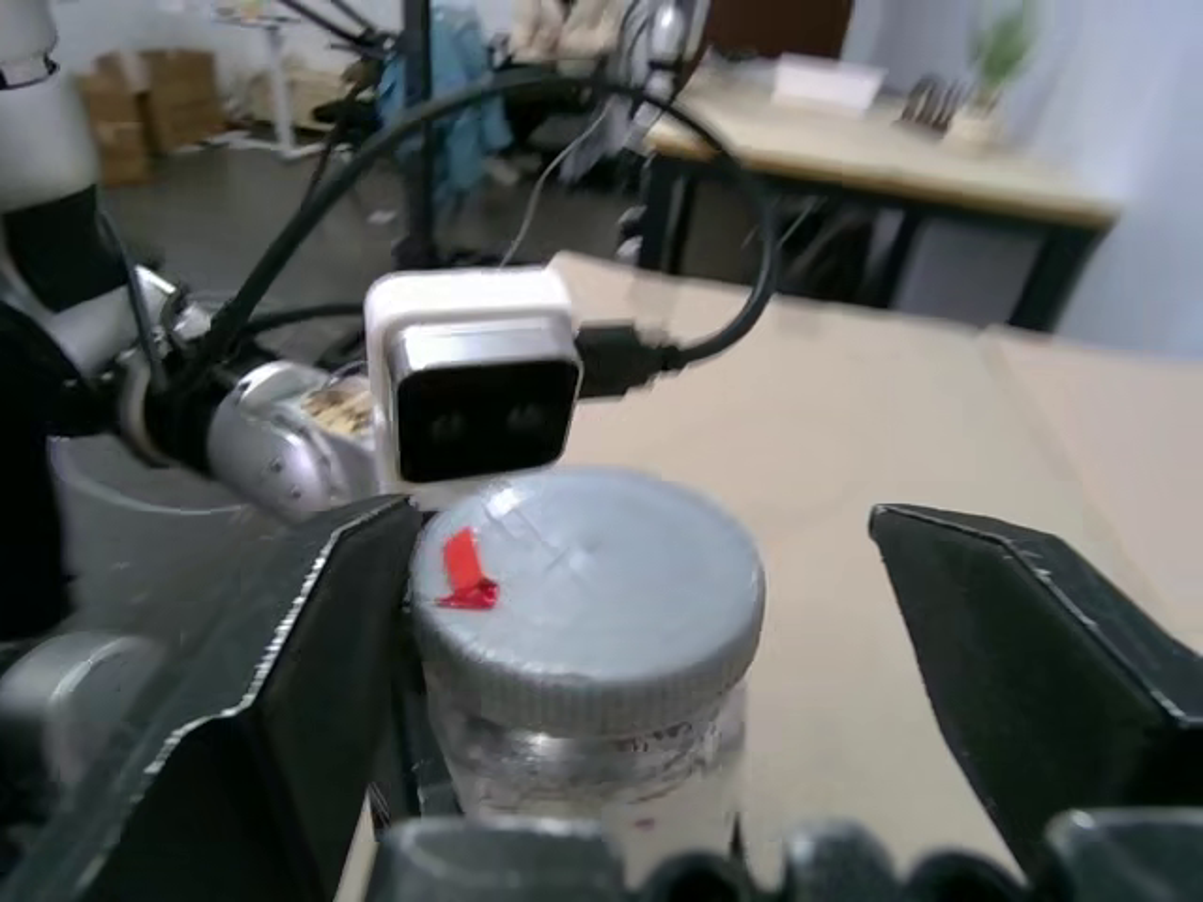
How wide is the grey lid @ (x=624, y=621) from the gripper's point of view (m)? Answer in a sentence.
The breadth of the grey lid @ (x=624, y=621) is about 0.043 m.
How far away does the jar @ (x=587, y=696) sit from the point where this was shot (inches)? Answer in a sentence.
Measured from the camera, the jar @ (x=587, y=696) is 3.1 in away.
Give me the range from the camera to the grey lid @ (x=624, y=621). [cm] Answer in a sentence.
The grey lid @ (x=624, y=621) lies at roughly 8.7 cm from the camera.
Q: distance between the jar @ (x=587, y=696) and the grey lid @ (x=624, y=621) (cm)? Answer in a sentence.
distance from the jar @ (x=587, y=696) to the grey lid @ (x=624, y=621) is roughly 1.0 cm
